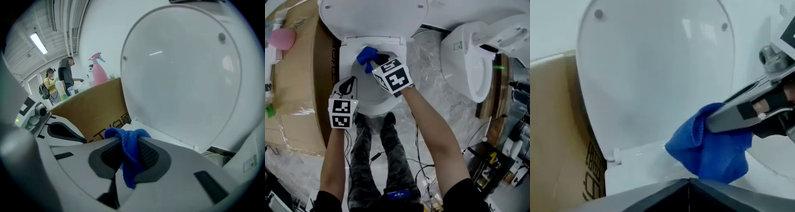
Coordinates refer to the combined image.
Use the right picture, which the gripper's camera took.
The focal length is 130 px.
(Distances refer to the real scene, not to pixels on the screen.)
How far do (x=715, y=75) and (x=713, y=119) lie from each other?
20.6cm

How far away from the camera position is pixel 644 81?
276mm

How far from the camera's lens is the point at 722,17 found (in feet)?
0.873

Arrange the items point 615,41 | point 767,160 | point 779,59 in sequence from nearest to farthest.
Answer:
point 779,59 → point 615,41 → point 767,160

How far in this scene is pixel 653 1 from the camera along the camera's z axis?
0.740 feet

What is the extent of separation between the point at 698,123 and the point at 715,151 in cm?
4.4

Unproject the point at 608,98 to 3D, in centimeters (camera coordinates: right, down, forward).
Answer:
(-11.0, -1.5, 26.3)

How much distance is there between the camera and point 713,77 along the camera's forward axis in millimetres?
316

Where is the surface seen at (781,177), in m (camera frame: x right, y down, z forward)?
(0.737, 0.463, 0.542)

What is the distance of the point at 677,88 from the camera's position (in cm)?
30.3

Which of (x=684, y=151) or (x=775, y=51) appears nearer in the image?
(x=775, y=51)

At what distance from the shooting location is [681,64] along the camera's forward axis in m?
0.286

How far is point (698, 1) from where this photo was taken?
24.3 centimetres

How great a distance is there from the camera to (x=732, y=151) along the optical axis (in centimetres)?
14.7

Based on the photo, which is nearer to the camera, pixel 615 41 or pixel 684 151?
pixel 684 151

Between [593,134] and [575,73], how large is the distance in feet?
0.541

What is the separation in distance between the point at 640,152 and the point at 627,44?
24.0 cm

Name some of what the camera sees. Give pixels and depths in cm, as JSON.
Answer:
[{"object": "lid", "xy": [654, 54], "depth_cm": 26.4}, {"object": "cloth", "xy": [712, 148], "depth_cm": 15.7}]
